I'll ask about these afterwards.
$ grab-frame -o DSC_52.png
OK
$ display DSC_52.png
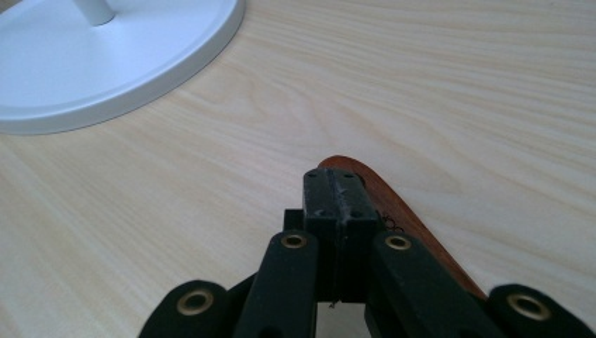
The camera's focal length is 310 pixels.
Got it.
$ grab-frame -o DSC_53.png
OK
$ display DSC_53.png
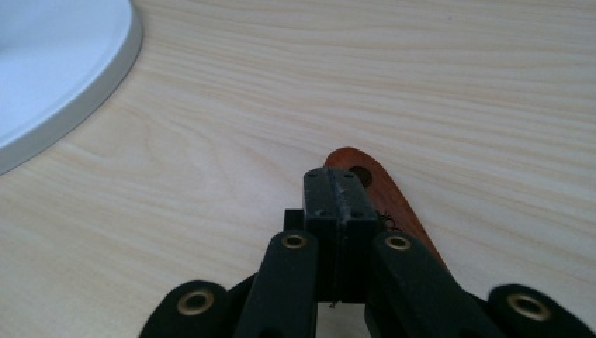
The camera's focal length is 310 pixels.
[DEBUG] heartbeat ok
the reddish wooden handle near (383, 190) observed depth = 9.4 centimetres.
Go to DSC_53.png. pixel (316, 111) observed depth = 15.1 centimetres.
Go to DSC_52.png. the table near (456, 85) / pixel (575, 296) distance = 10.2 centimetres.
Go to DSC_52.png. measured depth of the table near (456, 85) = 15.5 centimetres.
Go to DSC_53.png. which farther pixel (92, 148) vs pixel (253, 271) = Pixel (92, 148).
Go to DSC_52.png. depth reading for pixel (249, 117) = 16.1 centimetres.
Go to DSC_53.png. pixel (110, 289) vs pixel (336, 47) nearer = Pixel (110, 289).
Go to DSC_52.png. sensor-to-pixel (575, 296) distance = 9.5 centimetres.
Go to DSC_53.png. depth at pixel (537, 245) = 10.5 centimetres.
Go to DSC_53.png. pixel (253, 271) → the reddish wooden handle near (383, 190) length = 5.4 centimetres.
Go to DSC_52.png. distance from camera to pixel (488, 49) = 16.7 centimetres.
